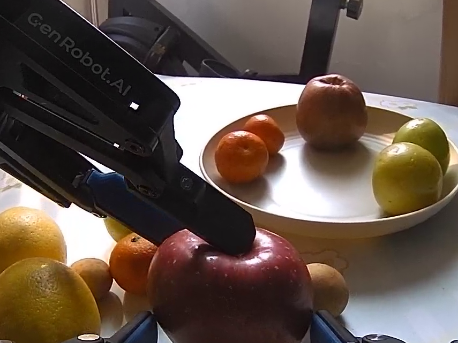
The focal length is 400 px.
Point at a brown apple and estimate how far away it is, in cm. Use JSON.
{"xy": [332, 105], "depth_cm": 30.0}
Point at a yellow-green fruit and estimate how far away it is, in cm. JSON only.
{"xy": [406, 173], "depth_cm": 21.8}
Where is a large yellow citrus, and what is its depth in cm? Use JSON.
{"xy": [40, 303], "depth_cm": 14.8}
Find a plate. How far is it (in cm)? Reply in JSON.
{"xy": [311, 192], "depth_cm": 27.9}
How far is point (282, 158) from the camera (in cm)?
32.1
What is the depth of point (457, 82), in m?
0.43
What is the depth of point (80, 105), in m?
0.10
